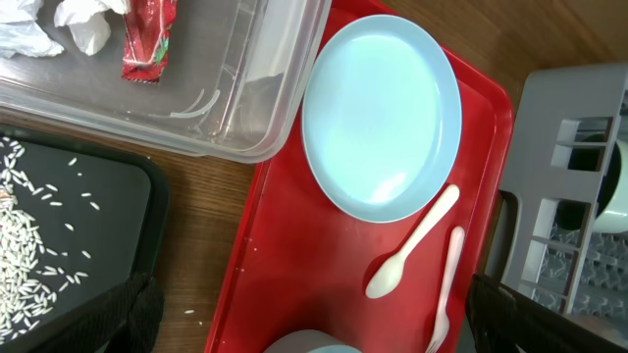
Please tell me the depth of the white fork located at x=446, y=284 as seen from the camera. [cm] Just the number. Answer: 37.2
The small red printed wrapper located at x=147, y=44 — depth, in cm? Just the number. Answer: 19.6
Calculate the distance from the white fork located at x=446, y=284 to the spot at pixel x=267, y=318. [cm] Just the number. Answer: 21.9
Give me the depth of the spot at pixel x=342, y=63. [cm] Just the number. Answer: 28.1
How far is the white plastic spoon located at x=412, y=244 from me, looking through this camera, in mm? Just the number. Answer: 337
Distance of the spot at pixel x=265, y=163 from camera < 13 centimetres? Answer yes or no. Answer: no
